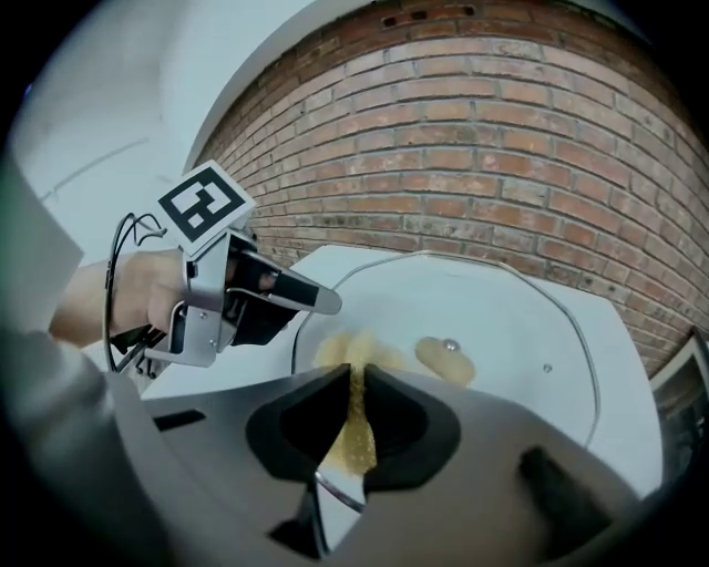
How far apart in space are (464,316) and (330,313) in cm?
20.4

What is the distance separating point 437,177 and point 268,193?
74.9 cm

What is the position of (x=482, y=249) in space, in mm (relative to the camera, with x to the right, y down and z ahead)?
(336, -89, 387)

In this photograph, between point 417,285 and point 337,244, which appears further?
point 337,244

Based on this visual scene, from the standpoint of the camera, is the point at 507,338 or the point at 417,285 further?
the point at 417,285

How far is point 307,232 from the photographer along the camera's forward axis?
2.348 ft

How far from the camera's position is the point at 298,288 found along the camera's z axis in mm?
141

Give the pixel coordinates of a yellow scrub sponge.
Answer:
(356, 437)

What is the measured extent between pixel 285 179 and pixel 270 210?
22.7 cm

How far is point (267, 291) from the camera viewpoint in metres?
0.129

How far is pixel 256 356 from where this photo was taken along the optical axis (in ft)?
0.744

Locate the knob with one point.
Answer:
[445, 358]

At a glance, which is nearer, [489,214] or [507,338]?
[507,338]

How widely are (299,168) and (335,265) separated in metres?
0.443

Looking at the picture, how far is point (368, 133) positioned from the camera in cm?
36.6

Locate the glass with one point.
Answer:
(521, 322)

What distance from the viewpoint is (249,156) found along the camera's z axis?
63.1 cm

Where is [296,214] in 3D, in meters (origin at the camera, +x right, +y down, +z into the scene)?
(-0.274, -0.305, 0.690)

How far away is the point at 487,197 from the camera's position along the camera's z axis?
0.314 meters

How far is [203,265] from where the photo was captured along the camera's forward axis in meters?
0.082
